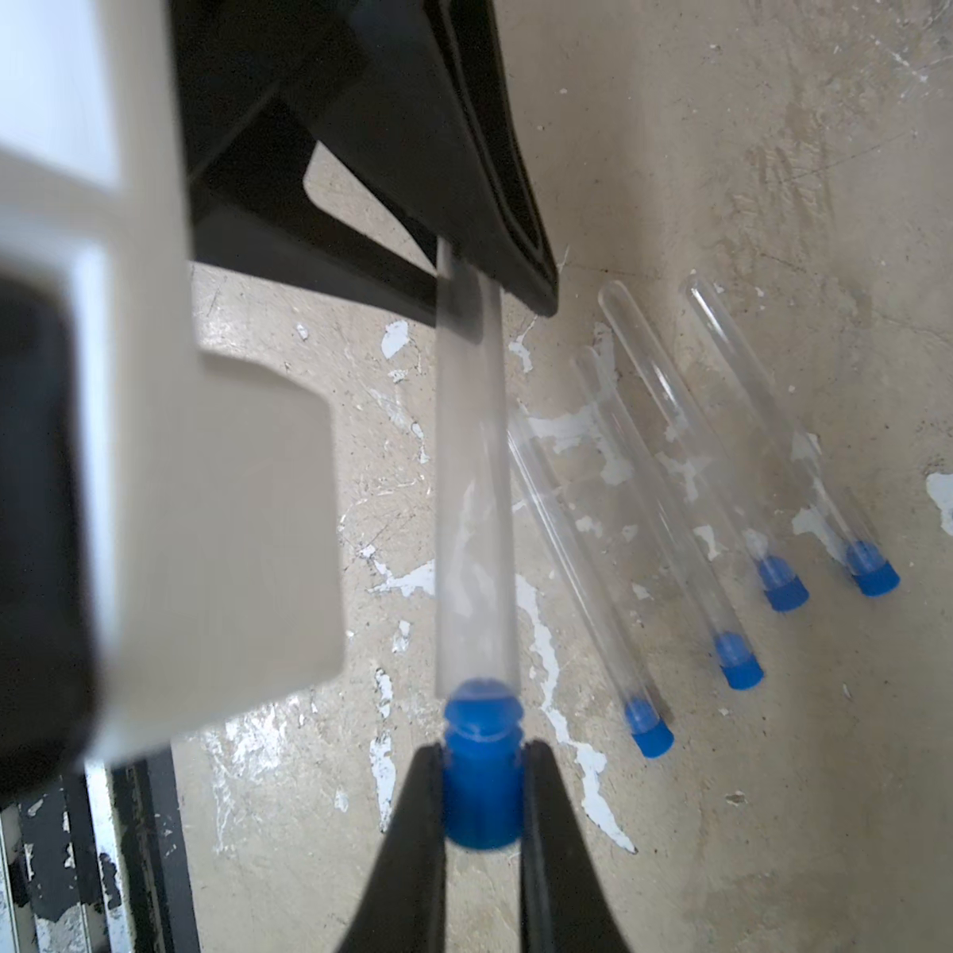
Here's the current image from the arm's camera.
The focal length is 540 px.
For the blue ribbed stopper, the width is 0.5 inches.
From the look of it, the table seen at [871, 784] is 9.9 inches from the camera.
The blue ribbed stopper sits 3.4 inches from the camera.
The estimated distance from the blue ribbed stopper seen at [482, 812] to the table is 10.4 inches.
